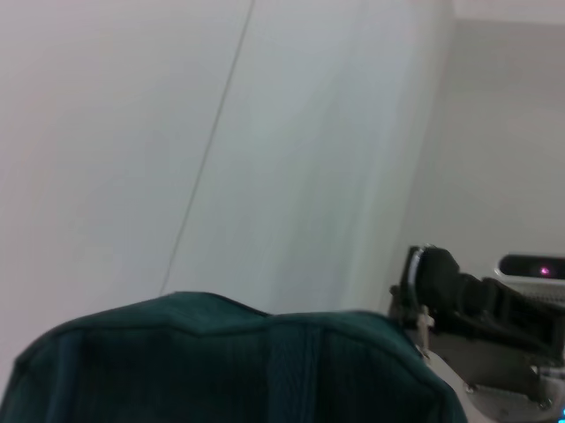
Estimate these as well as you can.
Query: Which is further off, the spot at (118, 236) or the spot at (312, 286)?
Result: the spot at (312, 286)
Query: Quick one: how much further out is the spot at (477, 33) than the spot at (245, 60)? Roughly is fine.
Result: around 888 millimetres
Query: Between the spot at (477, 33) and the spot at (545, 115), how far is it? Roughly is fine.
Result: around 309 millimetres
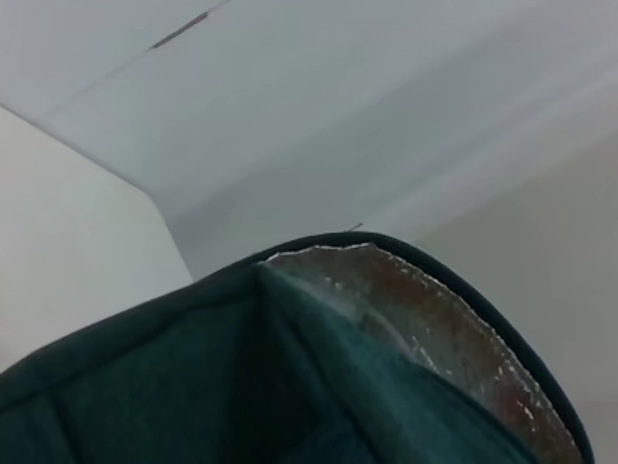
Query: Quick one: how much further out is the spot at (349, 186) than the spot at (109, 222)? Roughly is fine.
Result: around 420 millimetres
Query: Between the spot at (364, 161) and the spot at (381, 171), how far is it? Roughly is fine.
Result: around 70 millimetres
